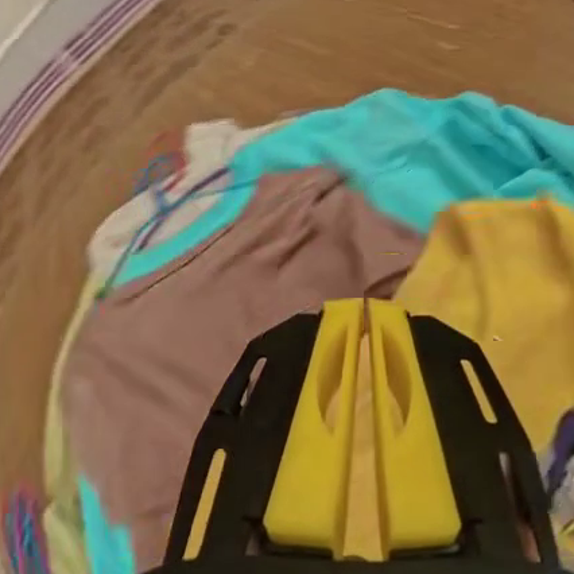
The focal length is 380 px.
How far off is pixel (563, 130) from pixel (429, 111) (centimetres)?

15.3

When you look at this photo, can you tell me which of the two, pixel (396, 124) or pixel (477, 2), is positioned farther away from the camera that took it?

pixel (477, 2)

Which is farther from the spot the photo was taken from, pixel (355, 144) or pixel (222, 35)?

pixel (222, 35)

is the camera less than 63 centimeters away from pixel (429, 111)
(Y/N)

Y

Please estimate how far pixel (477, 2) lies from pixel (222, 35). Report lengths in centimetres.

59.3

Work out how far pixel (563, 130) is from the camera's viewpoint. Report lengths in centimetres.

26.8

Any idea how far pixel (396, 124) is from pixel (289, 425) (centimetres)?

35.0

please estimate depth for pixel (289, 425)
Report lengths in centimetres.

8.0

